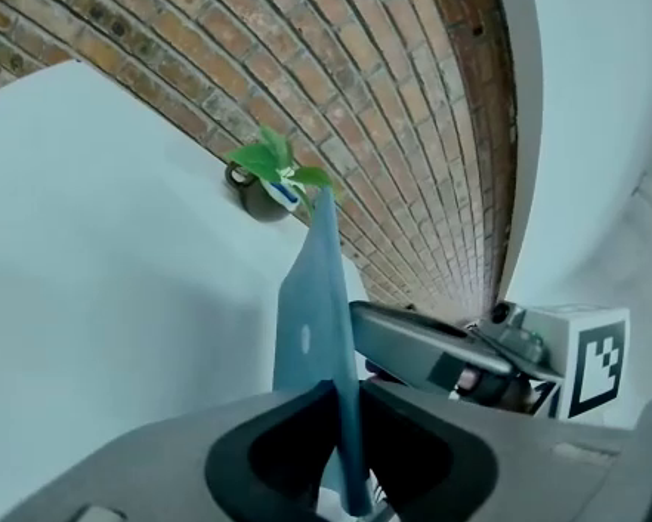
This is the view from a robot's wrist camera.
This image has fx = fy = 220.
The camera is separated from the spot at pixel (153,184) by 22.7 centimeters.
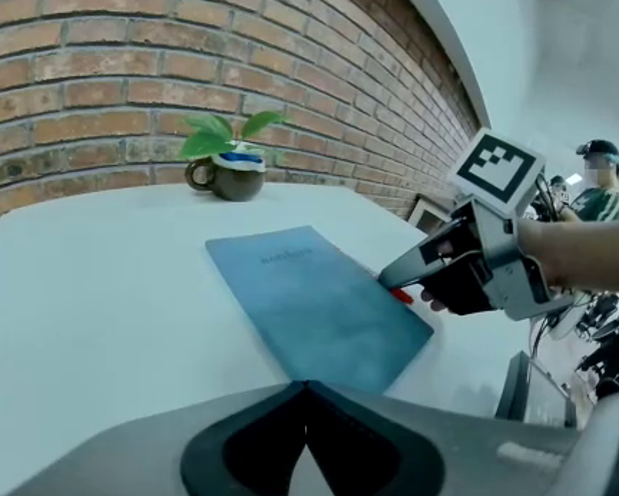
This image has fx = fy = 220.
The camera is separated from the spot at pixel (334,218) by 41.2 centimeters.
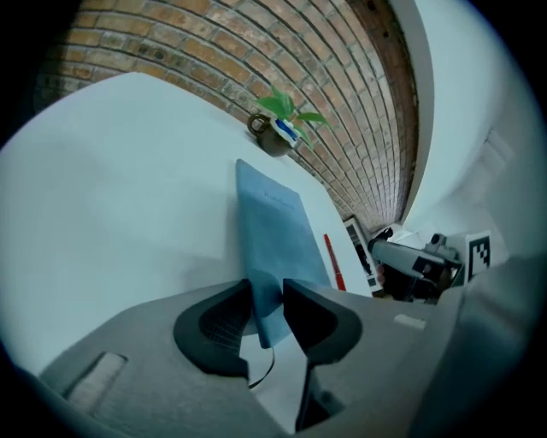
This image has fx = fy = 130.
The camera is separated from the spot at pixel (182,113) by 15.5 centimeters.
